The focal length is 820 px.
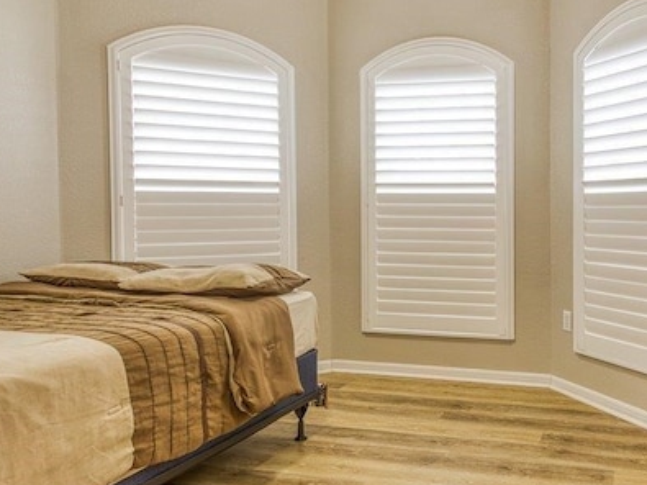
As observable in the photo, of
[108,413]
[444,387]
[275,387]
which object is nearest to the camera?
[108,413]

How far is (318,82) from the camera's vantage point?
5.20 metres

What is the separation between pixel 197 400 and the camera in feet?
9.12

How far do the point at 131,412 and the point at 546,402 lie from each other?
8.82 ft

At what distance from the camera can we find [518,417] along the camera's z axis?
13.6 ft

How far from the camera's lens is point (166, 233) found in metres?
4.71

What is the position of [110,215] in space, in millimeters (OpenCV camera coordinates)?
(-1157, -145, 4567)

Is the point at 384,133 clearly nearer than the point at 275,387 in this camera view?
No

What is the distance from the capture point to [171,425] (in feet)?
8.61

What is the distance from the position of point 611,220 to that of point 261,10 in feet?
7.83

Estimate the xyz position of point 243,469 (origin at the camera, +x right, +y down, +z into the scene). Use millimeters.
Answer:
(-330, 934, 3383)

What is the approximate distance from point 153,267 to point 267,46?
1728 millimetres

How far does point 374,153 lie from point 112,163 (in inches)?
62.0

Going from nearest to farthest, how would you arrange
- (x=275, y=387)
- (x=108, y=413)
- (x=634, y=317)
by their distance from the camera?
(x=108, y=413) → (x=275, y=387) → (x=634, y=317)

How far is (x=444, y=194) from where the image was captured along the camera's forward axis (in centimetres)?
498

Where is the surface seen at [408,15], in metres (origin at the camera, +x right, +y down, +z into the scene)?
(0.52, -1.38, 5.04)

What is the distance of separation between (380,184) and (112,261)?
1.71 meters

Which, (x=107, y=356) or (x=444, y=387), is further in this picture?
(x=444, y=387)

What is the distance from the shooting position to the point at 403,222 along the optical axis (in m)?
5.07

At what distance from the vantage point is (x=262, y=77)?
497 cm

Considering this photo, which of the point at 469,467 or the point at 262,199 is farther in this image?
the point at 262,199

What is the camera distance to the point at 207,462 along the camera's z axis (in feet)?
11.5

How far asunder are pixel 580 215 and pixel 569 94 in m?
0.69
